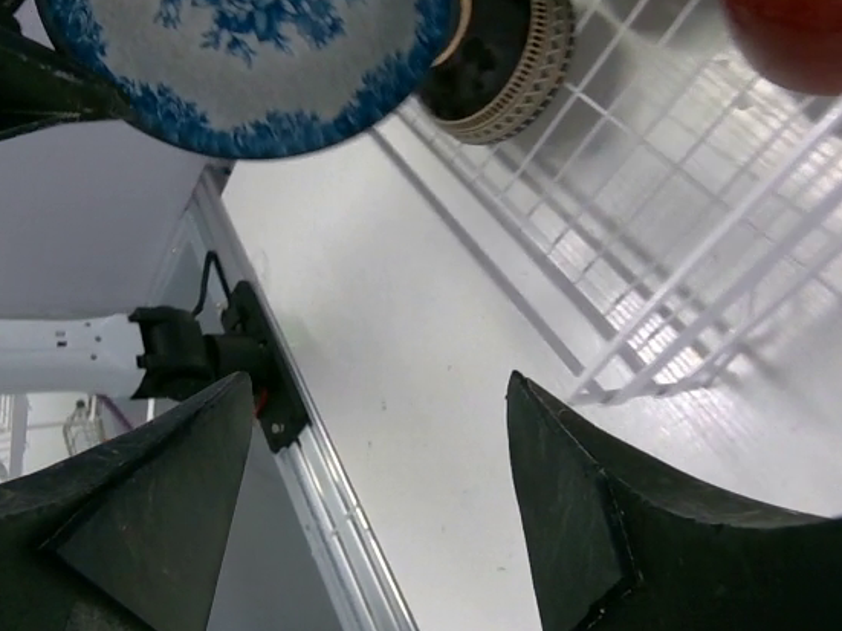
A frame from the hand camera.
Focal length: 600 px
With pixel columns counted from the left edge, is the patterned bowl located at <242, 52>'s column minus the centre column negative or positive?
negative

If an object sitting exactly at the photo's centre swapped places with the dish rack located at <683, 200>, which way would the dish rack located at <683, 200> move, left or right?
left

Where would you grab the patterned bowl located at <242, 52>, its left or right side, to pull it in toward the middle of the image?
right

